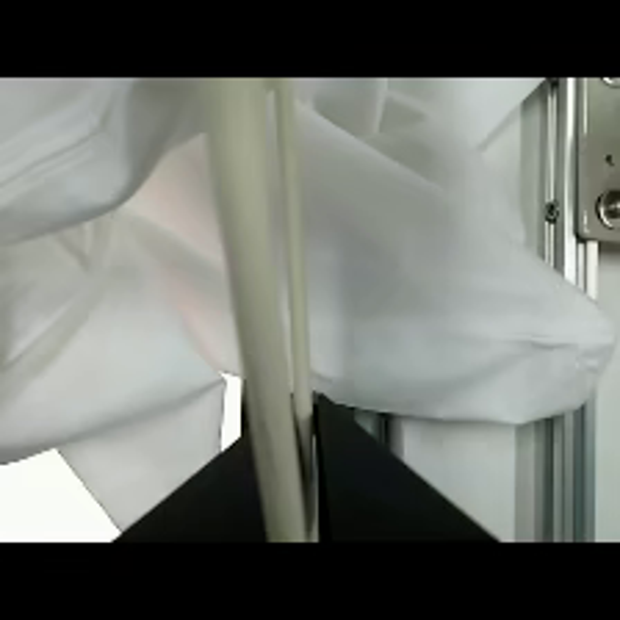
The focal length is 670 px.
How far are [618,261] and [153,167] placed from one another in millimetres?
229

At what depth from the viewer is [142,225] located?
260 mm

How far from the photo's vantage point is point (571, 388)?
28.4 cm

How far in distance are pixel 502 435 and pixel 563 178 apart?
125 mm

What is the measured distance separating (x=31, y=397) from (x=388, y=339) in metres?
0.142

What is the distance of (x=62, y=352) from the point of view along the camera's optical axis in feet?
0.807

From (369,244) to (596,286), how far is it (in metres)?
0.117

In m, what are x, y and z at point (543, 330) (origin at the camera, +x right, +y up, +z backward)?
(0.105, -0.004, -0.275)

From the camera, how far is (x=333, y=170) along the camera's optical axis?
278 millimetres

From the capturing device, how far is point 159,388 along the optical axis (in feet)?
0.841

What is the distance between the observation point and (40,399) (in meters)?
0.242

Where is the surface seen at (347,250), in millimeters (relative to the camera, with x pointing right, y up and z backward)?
(25, 30, -282)

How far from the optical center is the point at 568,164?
314 millimetres

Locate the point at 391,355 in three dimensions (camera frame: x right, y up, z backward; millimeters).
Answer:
(43, -15, -278)

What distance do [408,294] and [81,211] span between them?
5.33 inches

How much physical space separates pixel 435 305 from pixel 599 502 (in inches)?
5.38

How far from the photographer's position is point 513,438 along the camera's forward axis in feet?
1.020

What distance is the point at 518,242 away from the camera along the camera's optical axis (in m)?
0.285
